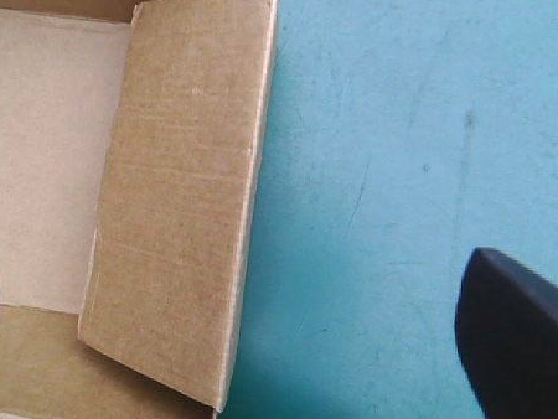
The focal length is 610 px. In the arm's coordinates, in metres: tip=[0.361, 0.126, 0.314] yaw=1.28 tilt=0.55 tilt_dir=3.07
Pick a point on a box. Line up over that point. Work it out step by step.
Box: pixel (51, 83)
Going straight down, the gripper lands at: (273, 252)
Offset right in the image ~ -0.135 m
Offset up in the image ~ 0.098 m
Image right, in the arm's axes = (cos(yaw), sin(yaw)) = (cos(1.28), sin(1.28)) = (0.287, 0.958)
Image up, in the arm's axes = (-sin(yaw), cos(yaw)) = (-0.958, 0.287)
Move = offset right * image right + offset up * image up = -0.135 * (0.287, 0.958) + 0.098 * (-0.958, 0.287) = (-0.133, -0.101) m
New position = tip + move = (0.361, 0.126) + (-0.133, -0.101) = (0.228, 0.025) m
Length of the move = sqrt((-0.133)**2 + (-0.101)**2) = 0.167 m
Already lined up (within 0.02 m)? 0.167 >= 0.02, so no
